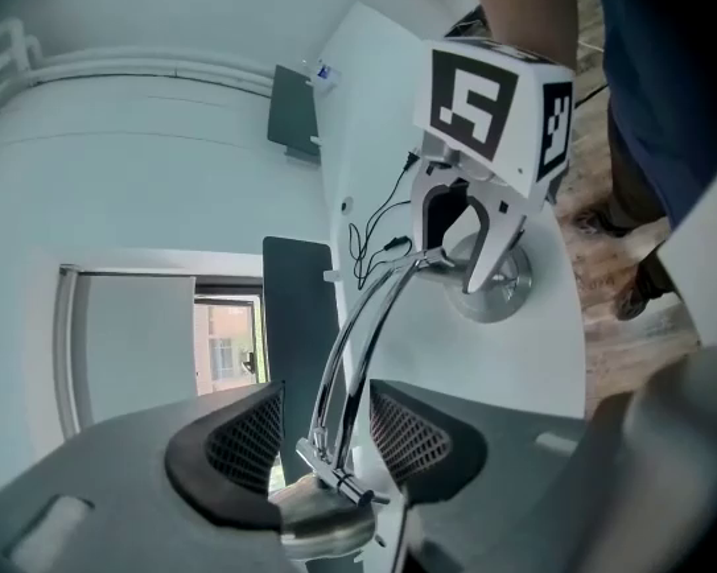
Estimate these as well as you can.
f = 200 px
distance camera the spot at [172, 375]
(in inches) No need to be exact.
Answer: 19in
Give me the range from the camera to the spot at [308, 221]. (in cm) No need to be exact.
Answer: 74cm
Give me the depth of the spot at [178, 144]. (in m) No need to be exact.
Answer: 0.48m
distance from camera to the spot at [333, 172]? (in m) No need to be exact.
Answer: 0.73m
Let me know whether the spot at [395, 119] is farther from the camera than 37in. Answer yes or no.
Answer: No
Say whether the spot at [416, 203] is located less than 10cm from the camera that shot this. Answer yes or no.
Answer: No
